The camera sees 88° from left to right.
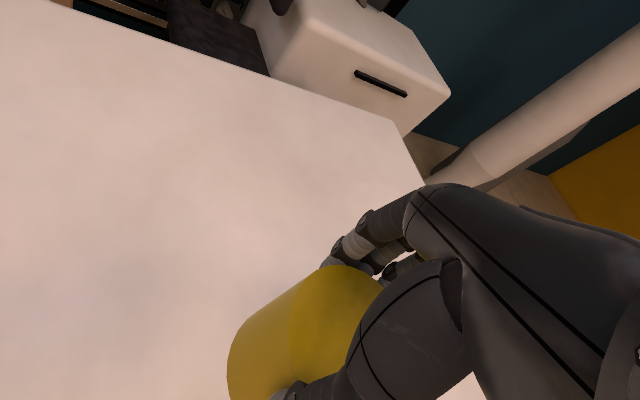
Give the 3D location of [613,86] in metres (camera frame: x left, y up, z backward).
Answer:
(-1.499, 0.580, -1.711)

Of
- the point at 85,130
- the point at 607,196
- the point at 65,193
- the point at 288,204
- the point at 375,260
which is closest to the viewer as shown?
the point at 375,260

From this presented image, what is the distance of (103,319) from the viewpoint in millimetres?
343

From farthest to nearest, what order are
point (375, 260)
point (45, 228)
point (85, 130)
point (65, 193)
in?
1. point (85, 130)
2. point (65, 193)
3. point (45, 228)
4. point (375, 260)

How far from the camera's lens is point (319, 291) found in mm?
143

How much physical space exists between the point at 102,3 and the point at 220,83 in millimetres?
890

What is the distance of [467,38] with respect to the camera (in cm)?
220.6

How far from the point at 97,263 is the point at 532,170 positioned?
18.173 ft

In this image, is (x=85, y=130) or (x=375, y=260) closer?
(x=375, y=260)

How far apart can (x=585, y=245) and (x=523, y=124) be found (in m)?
2.293

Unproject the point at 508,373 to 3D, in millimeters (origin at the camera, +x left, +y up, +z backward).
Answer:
(-30, -28, -54)

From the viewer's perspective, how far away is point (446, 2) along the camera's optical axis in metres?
1.916

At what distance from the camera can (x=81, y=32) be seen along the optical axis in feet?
1.704

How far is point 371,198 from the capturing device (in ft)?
2.441

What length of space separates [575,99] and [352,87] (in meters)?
1.351

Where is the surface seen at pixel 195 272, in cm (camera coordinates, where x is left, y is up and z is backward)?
(15.8, -9.2, -42.4)

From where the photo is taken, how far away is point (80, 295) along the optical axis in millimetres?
342

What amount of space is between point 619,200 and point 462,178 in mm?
3807

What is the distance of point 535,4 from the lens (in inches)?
83.50

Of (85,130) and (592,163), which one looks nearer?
(85,130)

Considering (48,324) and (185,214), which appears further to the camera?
(185,214)

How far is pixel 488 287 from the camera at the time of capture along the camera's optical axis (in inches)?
2.40

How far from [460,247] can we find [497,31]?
2691mm
